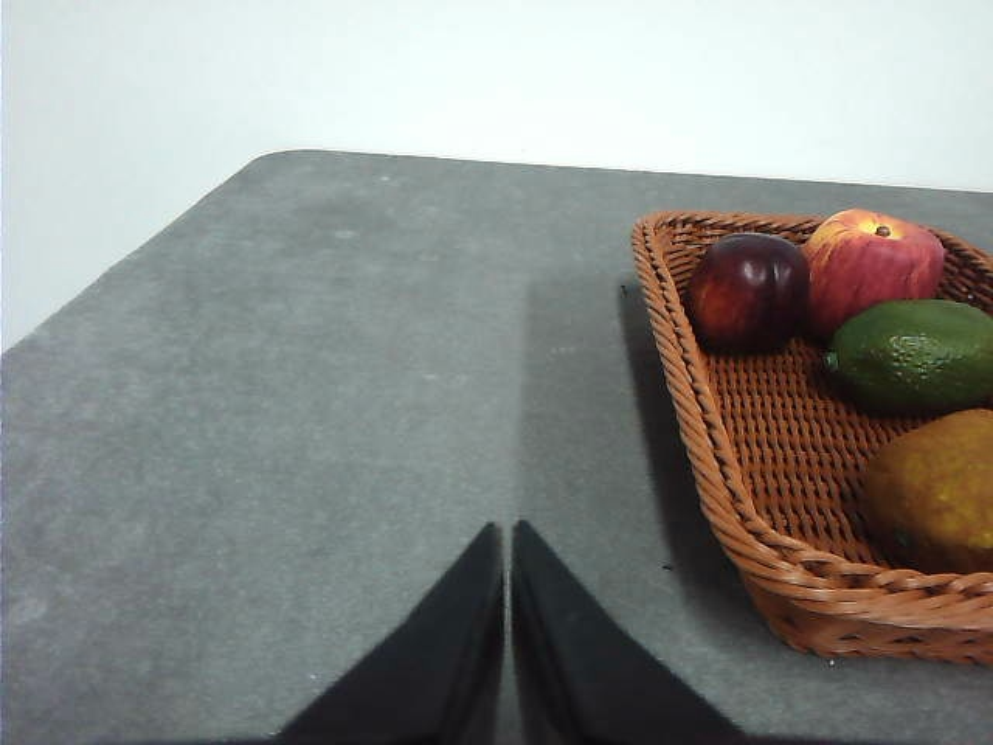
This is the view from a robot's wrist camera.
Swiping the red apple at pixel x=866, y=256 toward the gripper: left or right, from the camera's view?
Left.

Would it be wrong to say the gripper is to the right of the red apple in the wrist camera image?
Yes.

